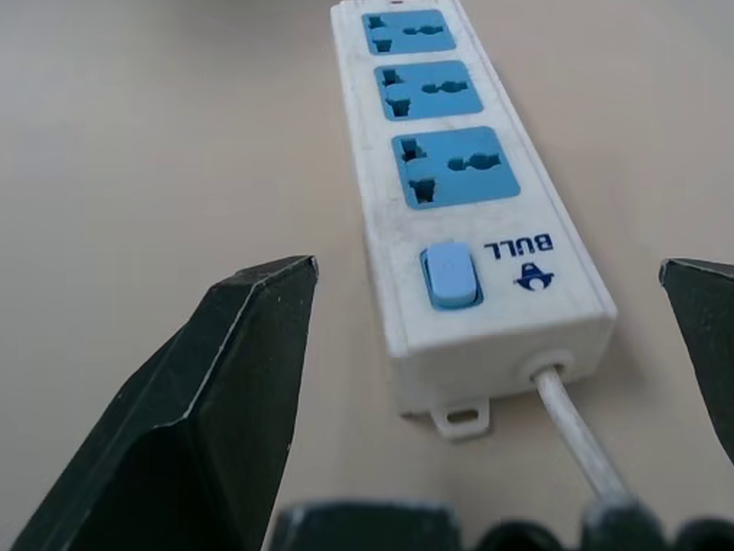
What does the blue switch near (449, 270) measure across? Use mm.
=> I'd estimate 11 mm.
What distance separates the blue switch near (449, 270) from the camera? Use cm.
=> Its depth is about 13.4 cm.
